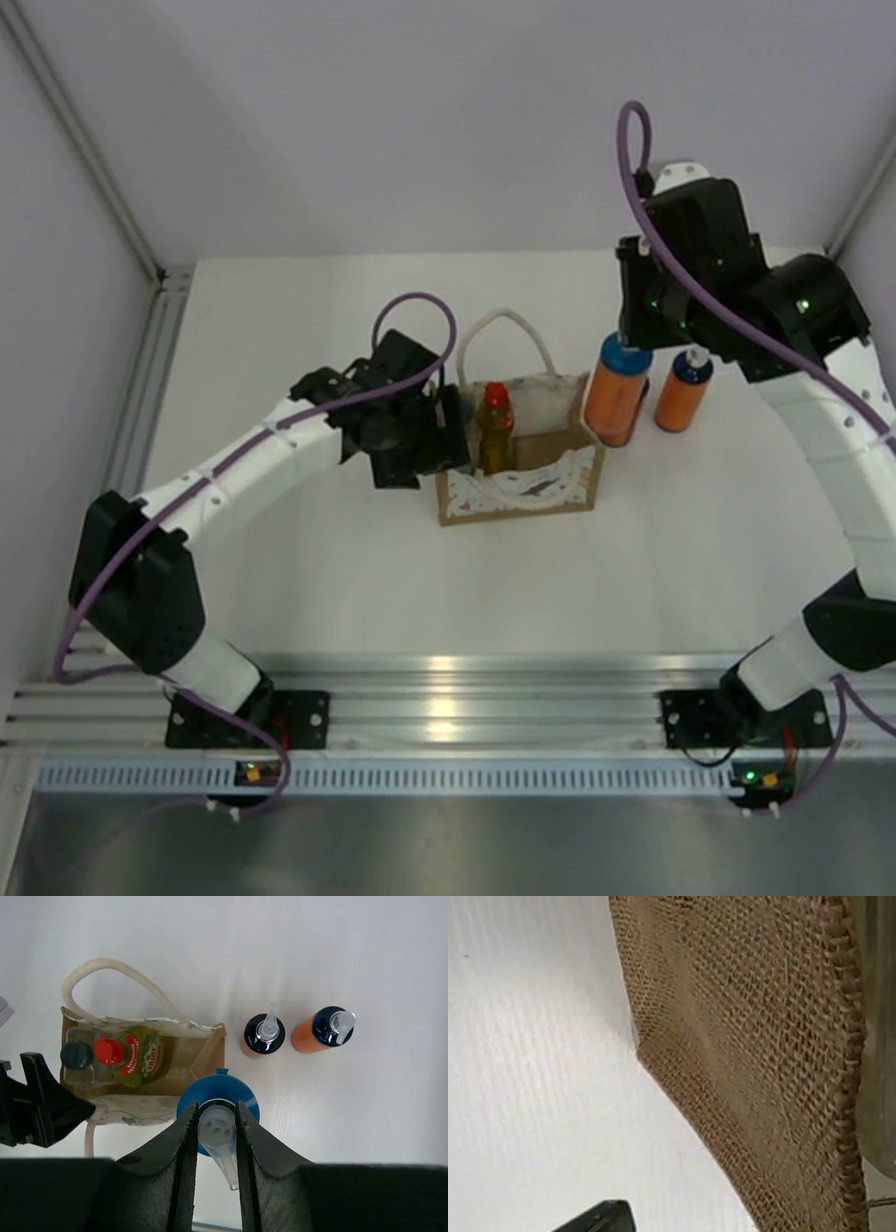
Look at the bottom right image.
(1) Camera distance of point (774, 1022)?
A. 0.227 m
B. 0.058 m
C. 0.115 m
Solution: C
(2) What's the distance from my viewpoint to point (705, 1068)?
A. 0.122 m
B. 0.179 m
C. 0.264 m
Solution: B
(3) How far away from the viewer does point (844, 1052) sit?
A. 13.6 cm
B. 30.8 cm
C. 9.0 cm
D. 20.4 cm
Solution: C
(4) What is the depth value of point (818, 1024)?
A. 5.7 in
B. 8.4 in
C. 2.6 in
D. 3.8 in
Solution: D
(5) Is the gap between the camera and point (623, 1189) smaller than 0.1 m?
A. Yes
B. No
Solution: B
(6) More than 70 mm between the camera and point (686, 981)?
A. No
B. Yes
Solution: B
